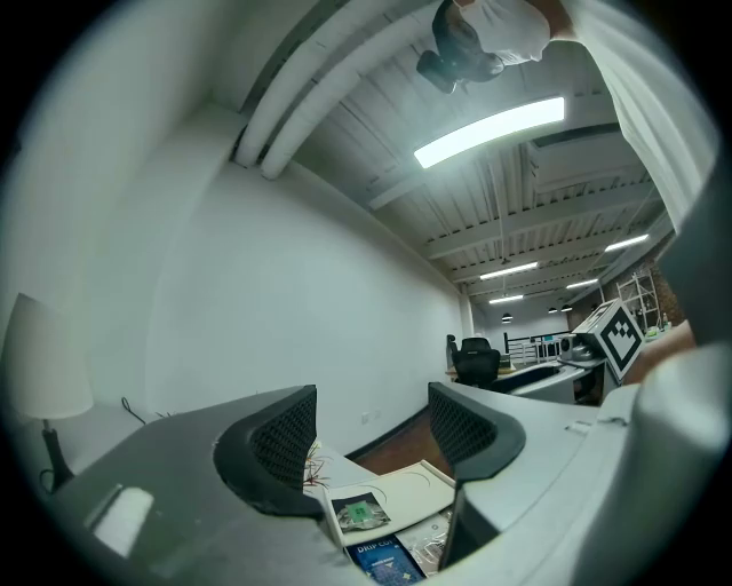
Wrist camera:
Which sits further from the lens, the spot at pixel [278, 301] or the spot at pixel [462, 267]? -> spot at pixel [462, 267]
distance from camera to the spot at pixel [476, 333] in m? Leave out the unit. -> 4.10
Estimate how far from the lens the spot at pixel [351, 290] is. Use m. Leave out the unit. -> 1.59
How far apart are the spot at pixel [461, 303] and the spot at pixel [351, 290] in real space, point to point in m? Leave out the unit. -> 3.63
If I'm looking through this camera, how far away is the spot at pixel [440, 198] in m? Leave out the unit. -> 1.95
